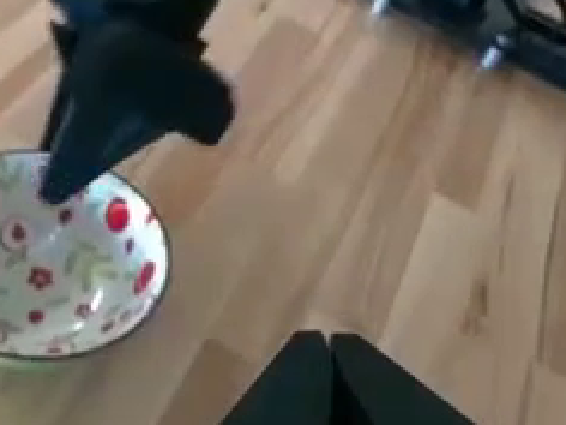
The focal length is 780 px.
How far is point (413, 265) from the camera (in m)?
0.497
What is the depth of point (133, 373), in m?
0.395
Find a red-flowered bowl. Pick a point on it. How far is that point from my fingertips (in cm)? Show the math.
Where the fingertips would meet: at (339, 375), depth: about 11.0 cm
Red-flowered bowl: at (34, 277), depth: about 40.3 cm
Ahead = object depth - fingertip depth = 40.3 - 11.0 = 29.3 cm
Right of the fingertips: about -13.1 cm
Down from the fingertips: about 0.1 cm
Total distance = sqrt(ahead^2 + right^2 + down^2) = sqrt(29.3^2 + (-13.1)^2 + 0.1^2) = 32.1 cm
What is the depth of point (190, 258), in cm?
45.1
